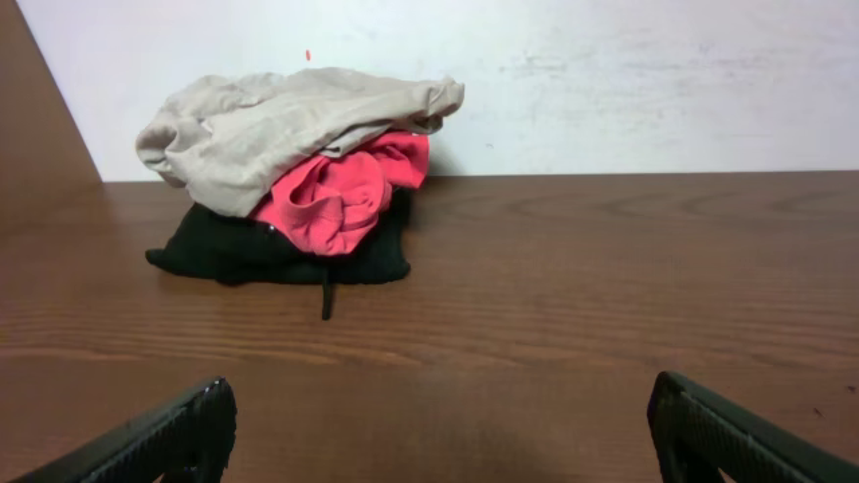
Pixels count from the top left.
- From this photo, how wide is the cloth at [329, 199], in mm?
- 68 mm, roughly.
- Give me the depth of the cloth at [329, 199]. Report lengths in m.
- 0.346 m, roughly.
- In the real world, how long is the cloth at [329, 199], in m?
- Best guess, 0.135 m.
